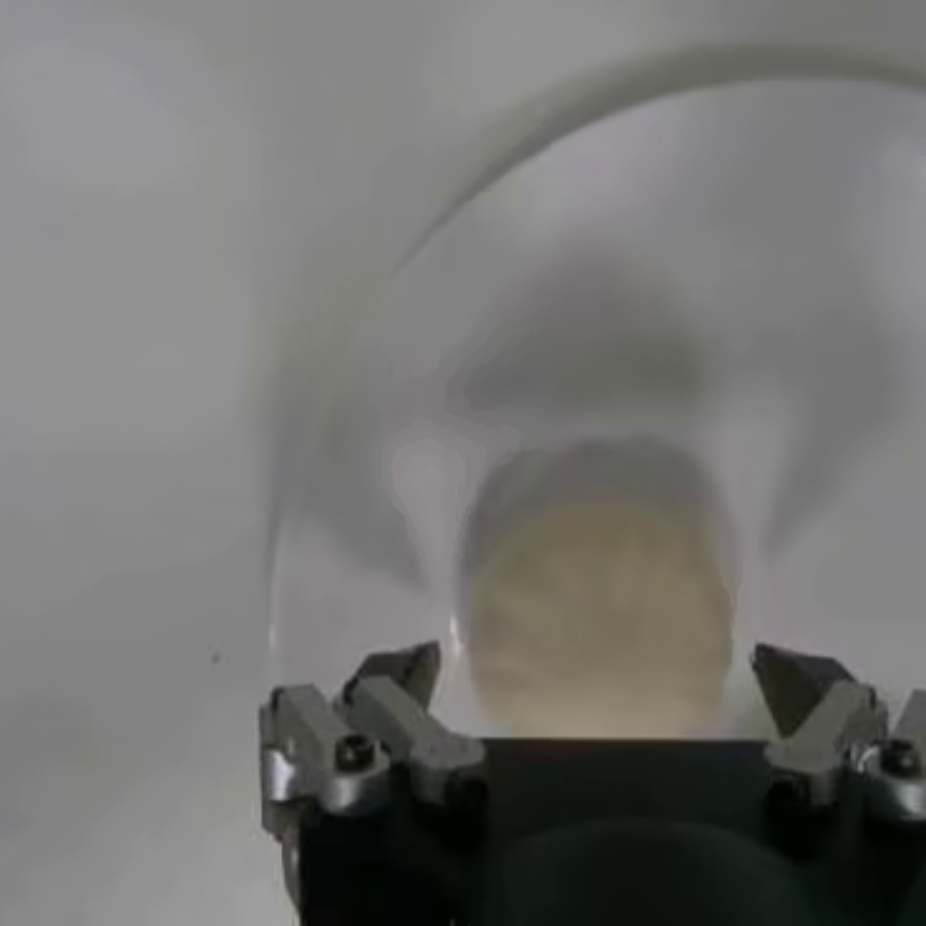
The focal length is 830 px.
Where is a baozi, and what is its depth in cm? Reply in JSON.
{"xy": [600, 587], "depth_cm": 26.7}
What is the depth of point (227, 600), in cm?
25.6
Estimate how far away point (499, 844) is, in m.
0.14
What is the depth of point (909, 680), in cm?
26.5
